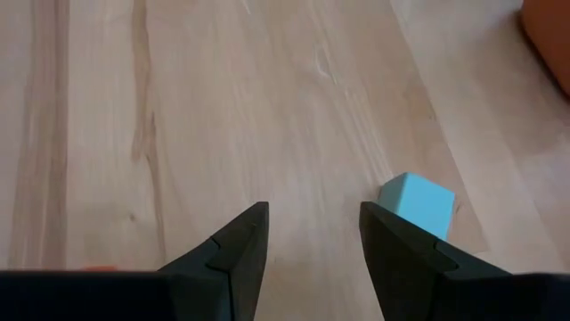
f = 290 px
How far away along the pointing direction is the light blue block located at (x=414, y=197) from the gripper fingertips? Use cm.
Approximately 3.8 cm.

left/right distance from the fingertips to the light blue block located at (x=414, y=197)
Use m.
Right by 0.056 m.

